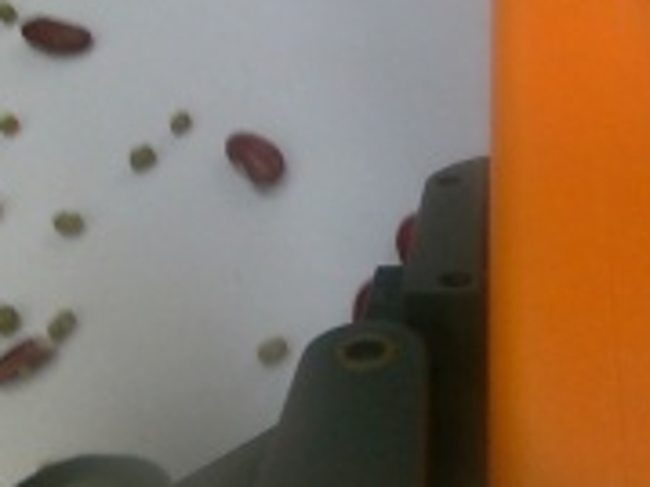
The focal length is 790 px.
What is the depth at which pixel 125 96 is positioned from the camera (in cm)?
19.7

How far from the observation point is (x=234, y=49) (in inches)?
7.82

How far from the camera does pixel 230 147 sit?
181mm

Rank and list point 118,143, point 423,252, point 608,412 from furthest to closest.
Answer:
point 118,143 → point 423,252 → point 608,412

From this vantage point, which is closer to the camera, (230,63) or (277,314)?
(277,314)

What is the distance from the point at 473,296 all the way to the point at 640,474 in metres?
0.024

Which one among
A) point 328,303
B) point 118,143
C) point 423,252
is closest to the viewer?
point 423,252

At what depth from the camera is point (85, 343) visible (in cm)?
16.6

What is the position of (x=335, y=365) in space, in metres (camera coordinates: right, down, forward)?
(0.001, 0.011, 0.075)

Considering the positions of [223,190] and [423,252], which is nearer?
[423,252]

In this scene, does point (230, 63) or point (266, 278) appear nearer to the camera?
point (266, 278)

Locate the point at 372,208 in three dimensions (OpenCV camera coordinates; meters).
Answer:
(0.010, -0.007, 0.168)

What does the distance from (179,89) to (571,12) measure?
126 millimetres

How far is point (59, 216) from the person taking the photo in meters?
0.182

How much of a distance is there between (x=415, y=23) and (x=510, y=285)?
129 mm

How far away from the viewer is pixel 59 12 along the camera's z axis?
0.216 meters

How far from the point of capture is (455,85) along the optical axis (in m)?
0.180

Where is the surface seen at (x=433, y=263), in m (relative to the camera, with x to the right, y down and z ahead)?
(0.012, 0.002, 0.084)

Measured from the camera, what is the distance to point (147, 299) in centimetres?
16.9

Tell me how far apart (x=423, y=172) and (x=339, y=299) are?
33 mm

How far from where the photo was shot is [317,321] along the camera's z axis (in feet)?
0.519

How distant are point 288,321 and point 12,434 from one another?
2.05 inches
